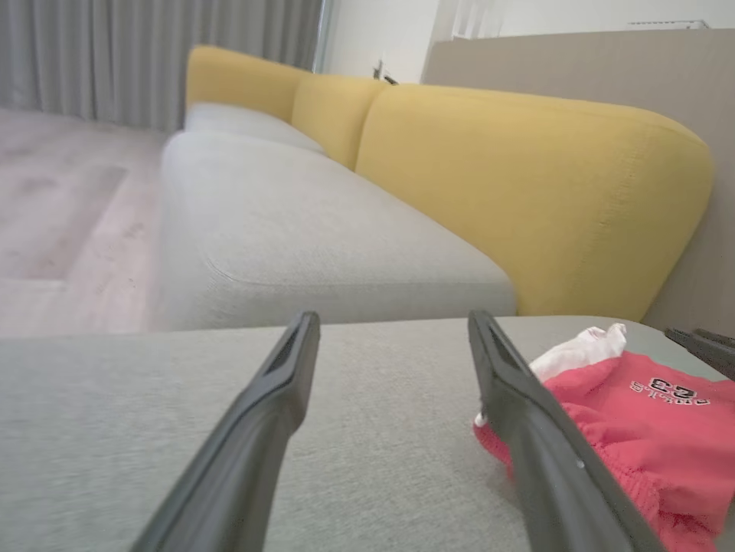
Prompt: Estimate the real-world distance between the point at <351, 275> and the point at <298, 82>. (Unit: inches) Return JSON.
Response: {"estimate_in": 90.9}

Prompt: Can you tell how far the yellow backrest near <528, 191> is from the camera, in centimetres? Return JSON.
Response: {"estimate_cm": 73.7}

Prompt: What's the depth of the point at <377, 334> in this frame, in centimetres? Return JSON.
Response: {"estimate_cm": 33.6}

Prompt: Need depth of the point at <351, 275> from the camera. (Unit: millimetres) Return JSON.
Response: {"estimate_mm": 523}

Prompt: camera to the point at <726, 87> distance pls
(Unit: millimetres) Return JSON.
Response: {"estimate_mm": 685}

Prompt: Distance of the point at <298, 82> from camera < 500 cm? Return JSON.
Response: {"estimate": true}

